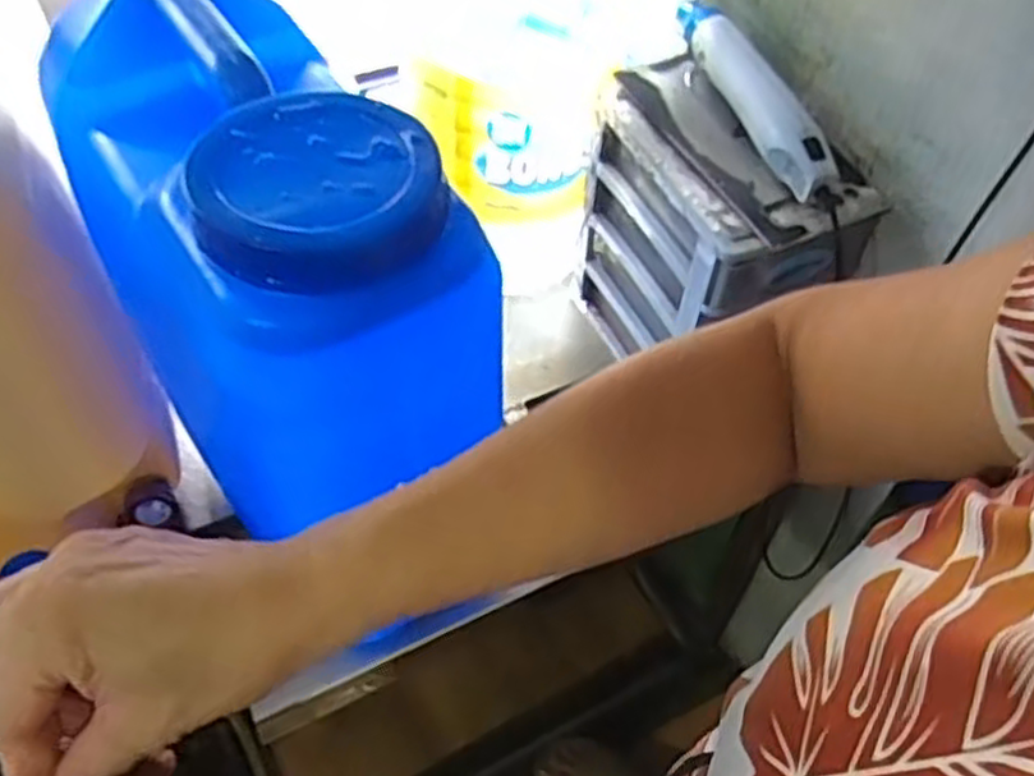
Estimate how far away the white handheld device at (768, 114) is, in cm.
73.2
